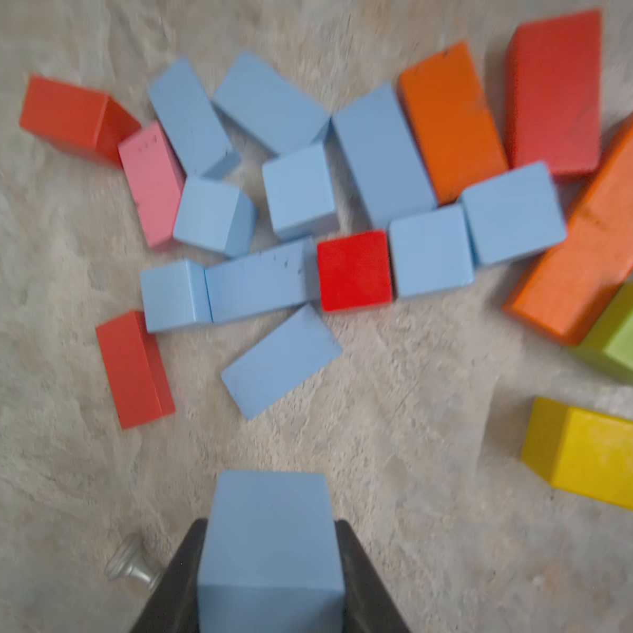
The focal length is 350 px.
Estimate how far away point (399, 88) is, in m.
0.158
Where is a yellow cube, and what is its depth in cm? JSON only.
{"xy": [593, 453], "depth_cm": 12.9}
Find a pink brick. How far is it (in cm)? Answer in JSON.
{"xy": [150, 163], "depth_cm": 19.2}
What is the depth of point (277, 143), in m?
0.172
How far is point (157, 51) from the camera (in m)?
0.204
